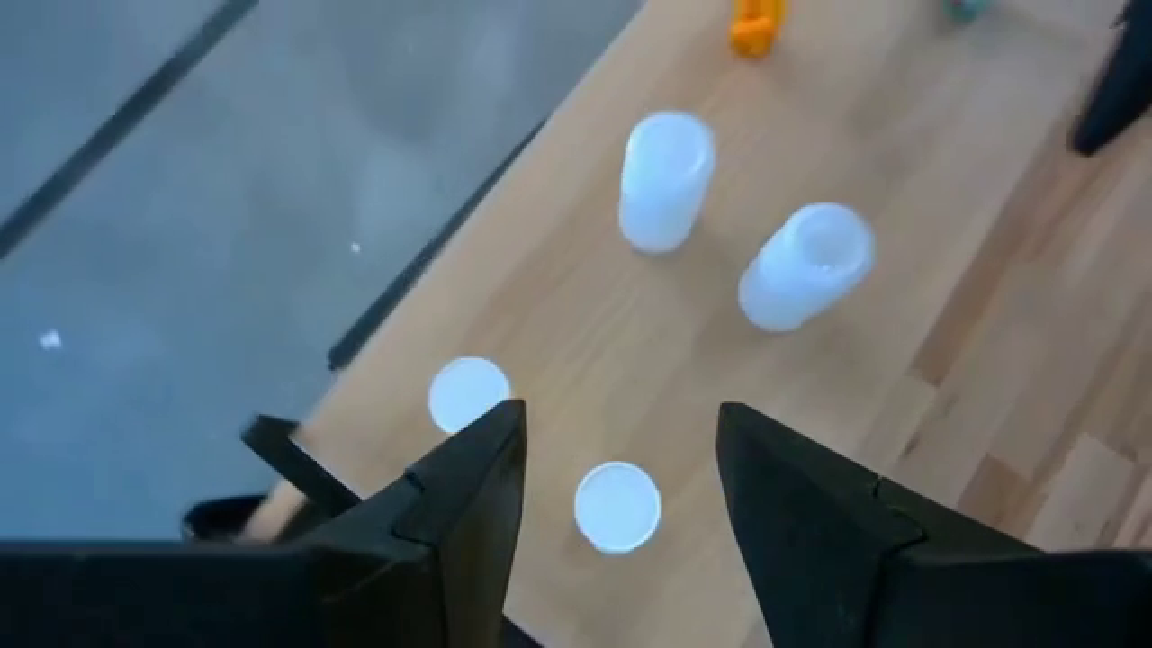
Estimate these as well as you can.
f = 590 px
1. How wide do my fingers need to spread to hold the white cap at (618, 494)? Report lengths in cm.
2.6 centimetres
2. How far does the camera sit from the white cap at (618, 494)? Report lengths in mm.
178 millimetres
